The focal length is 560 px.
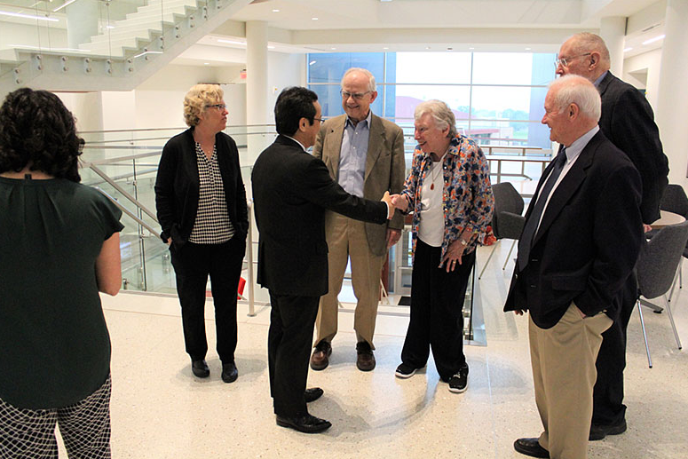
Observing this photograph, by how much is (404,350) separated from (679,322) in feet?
7.60

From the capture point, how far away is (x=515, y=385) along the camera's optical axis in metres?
3.19

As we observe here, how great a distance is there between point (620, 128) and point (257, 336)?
260 centimetres

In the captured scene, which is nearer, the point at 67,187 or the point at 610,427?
the point at 67,187

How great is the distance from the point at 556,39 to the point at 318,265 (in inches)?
548

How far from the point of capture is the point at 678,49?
820 cm

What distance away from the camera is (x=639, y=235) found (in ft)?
6.69

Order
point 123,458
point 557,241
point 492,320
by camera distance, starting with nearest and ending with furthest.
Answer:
point 557,241 → point 123,458 → point 492,320

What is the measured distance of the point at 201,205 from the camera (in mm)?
3007

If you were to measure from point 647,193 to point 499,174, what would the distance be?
22.3ft

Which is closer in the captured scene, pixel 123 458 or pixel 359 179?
pixel 123 458

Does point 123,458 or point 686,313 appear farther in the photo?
point 686,313

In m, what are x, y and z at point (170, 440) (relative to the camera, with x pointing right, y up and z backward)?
(-0.83, -1.01, -2.66)

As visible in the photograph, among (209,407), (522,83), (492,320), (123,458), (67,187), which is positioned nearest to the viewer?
(67,187)

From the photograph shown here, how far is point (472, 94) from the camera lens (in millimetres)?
18594

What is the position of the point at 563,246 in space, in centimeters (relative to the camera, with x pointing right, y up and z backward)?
(83, -6, -210)

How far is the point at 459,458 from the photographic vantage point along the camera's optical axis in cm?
252

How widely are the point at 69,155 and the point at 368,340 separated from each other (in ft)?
7.46

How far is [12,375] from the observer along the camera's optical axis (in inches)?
62.7

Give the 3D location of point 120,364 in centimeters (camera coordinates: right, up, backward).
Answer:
(-138, -83, -343)

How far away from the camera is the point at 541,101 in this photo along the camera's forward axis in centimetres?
1856

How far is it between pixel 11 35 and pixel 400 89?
13702mm

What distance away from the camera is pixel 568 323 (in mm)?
2165
